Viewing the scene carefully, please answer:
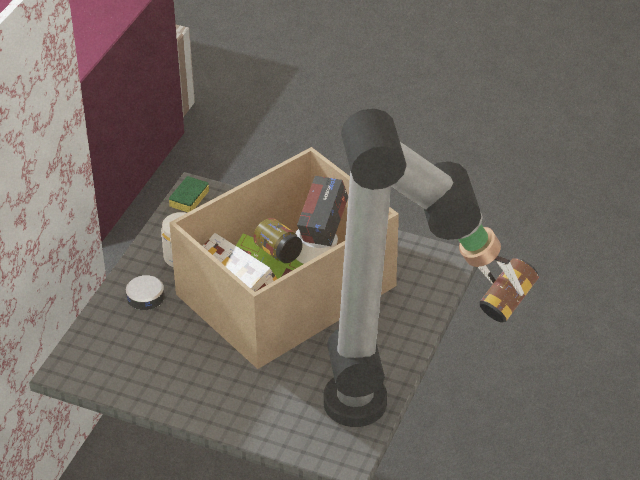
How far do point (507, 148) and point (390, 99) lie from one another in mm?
472

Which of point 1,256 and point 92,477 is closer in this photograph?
point 1,256

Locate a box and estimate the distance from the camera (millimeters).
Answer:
(323, 210), 3540 millimeters

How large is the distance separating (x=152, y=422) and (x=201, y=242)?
0.446 meters

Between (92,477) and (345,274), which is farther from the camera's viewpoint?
(92,477)

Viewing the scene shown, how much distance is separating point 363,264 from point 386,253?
0.495 m

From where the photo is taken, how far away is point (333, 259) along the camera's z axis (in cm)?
349.1

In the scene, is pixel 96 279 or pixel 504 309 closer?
pixel 504 309

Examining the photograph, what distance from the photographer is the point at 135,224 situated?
17.166 ft

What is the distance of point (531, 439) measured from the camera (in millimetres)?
4560

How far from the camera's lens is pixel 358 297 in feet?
10.437

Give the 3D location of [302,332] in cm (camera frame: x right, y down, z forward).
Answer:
(-3.8, 20.2, 356.1)

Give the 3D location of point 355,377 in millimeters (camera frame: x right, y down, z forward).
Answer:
(72, 279, 3308)

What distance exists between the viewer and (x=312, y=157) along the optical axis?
3.730 metres

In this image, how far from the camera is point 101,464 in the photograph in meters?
4.505

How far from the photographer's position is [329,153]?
548.7 centimetres

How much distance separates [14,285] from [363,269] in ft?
3.737

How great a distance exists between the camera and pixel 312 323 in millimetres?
3568
